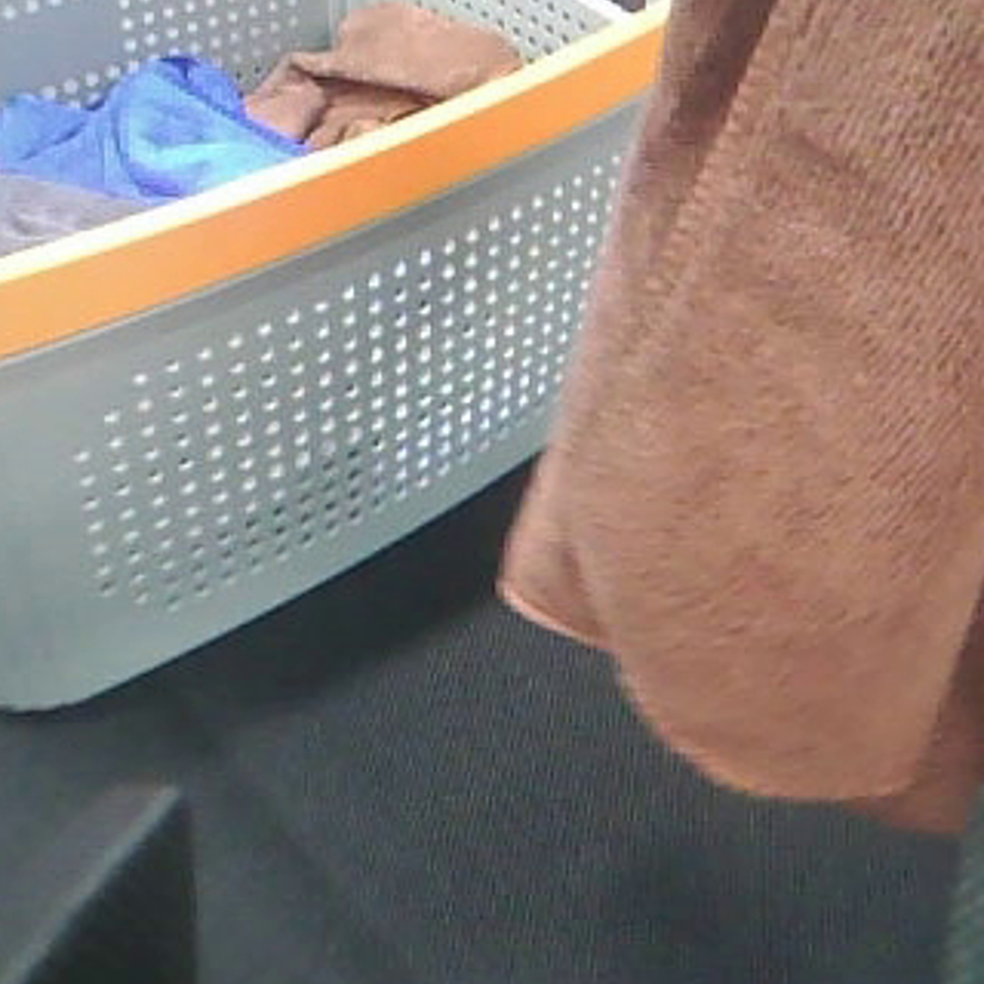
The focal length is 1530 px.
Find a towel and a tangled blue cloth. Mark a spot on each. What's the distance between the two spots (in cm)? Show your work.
Towel: at (398, 59), depth ≈ 69.5 cm
Tangled blue cloth: at (173, 133), depth ≈ 65.0 cm
Offset across the image ≈ 10.0 cm
Depth offset = 69.5 - 65.0 = 4.5 cm
Distance = sqrt(offset across the image^2 + depth offset^2) = sqrt(10.0^2 + 4.5^2) = 11.0 cm
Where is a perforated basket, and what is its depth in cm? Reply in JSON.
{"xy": [69, 456], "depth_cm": 42.0}
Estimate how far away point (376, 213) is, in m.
0.440
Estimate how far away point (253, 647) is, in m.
0.540
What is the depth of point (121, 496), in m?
0.448
